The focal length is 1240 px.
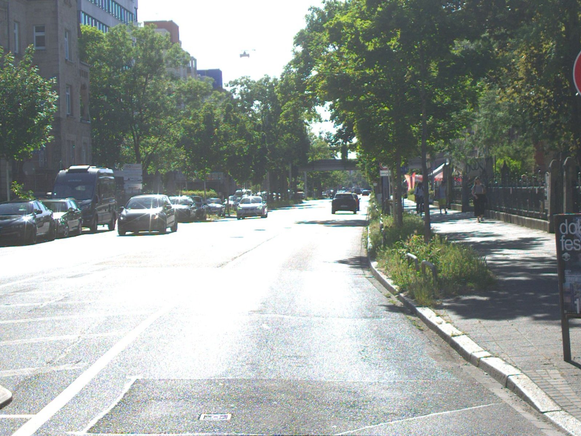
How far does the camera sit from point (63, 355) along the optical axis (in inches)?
456

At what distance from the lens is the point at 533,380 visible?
32.4 ft

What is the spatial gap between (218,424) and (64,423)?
3.39 feet

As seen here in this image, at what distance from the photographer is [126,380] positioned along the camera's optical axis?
10.3 meters

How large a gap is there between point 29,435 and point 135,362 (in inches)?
131

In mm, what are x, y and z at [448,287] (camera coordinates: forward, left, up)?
(17199, -2177, -949)

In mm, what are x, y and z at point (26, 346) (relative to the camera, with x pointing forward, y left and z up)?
(12261, 2607, -1257)

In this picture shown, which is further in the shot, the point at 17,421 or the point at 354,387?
the point at 354,387

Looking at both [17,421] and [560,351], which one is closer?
[17,421]

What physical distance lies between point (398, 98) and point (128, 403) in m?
27.0

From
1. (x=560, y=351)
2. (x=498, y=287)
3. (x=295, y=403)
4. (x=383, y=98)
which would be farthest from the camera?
(x=383, y=98)

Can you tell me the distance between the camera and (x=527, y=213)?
142 ft

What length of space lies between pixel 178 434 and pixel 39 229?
32.7 metres

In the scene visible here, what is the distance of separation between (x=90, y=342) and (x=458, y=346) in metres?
3.84

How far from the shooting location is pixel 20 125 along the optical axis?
48.5 m

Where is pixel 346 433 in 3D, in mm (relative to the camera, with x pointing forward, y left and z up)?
(8203, -366, -1408)

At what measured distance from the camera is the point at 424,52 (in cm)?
2336

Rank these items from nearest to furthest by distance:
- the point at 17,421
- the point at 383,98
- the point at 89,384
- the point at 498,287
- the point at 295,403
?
1. the point at 17,421
2. the point at 295,403
3. the point at 89,384
4. the point at 498,287
5. the point at 383,98

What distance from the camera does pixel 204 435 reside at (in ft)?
26.4

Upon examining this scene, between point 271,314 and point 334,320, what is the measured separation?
1102 mm

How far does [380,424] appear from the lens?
28.0 feet

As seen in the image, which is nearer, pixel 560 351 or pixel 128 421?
pixel 128 421

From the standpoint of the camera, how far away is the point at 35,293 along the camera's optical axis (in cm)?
1862
